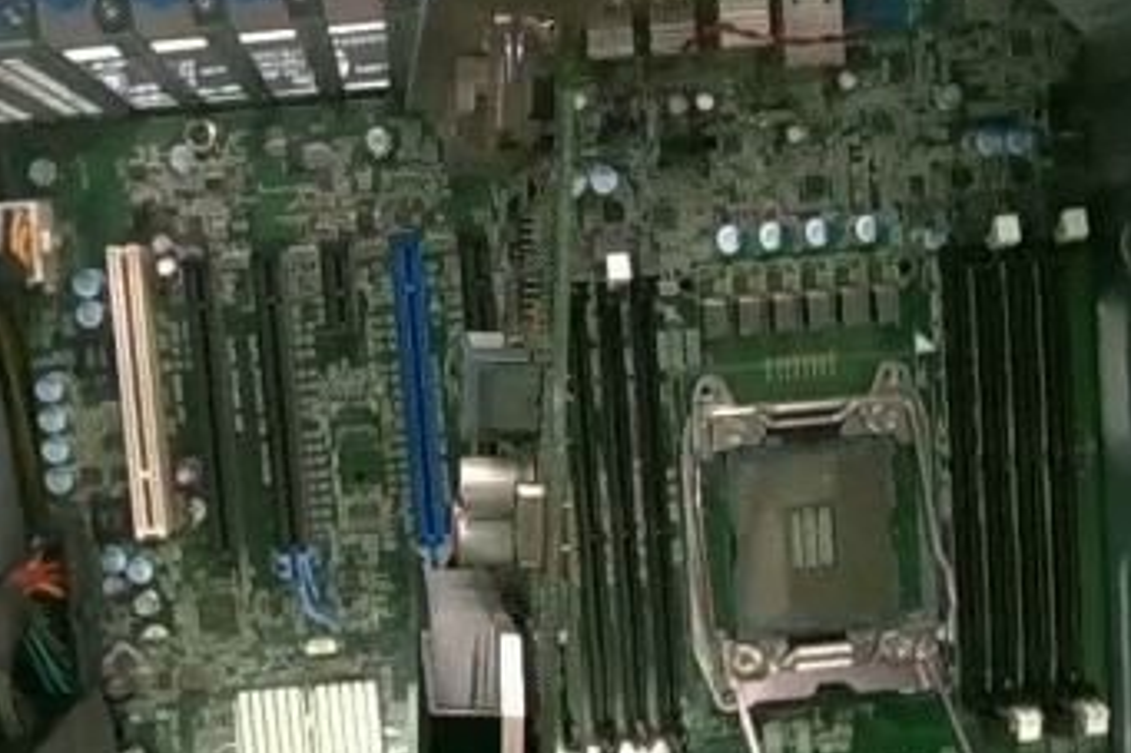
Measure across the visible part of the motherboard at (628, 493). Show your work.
Real size: about 30.9 cm
Edges: (87, 543), (1097, 450)
Apparent size = sqrt((1097 - 87)^2 + (543 - 450)^2) = 1014 px
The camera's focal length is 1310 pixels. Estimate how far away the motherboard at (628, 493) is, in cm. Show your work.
Depth = focal length * real size / apparent size = 1310 * 30.9 / 1014 = 39.9 cm
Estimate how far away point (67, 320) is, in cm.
39.0
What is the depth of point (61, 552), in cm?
37.5
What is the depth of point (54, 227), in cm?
39.1
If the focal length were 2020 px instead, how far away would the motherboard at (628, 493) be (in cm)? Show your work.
Depth = focal length * real size / apparent size = 2020 * 30.9 / 1014 = 61.6 cm
